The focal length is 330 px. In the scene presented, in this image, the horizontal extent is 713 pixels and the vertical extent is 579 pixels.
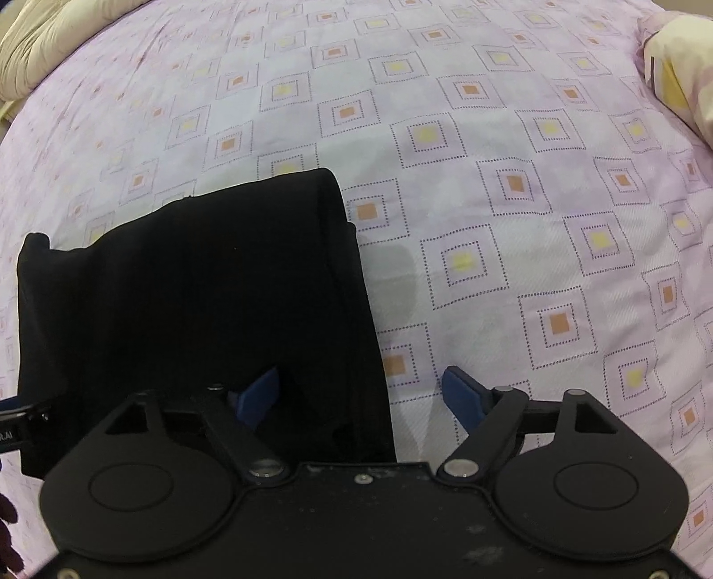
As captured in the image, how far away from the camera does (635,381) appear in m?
0.124

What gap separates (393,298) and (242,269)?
0.070 m

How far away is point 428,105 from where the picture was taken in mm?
174

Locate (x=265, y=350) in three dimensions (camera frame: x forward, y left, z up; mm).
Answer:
(134, 41, -23)

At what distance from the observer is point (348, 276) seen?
142 millimetres

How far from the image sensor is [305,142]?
0.179 meters

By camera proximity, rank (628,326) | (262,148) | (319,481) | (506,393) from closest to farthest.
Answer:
(319,481), (506,393), (628,326), (262,148)

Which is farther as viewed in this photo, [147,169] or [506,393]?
[147,169]

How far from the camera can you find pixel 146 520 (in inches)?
1.41

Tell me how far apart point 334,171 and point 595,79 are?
0.221 metres

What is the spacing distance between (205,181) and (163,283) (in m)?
0.076

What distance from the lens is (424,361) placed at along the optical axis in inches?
5.71

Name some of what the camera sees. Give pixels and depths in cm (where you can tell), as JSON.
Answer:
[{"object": "beige duvet", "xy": [45, 40]}, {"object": "pants", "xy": [200, 290], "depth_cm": 14.3}]

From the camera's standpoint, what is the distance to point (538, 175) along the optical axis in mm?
156

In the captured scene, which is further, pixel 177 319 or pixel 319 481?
pixel 177 319

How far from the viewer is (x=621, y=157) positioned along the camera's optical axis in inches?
5.95

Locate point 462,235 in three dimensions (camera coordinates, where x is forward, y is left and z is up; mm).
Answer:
(154, -48, 30)

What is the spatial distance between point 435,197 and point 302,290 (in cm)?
8.2
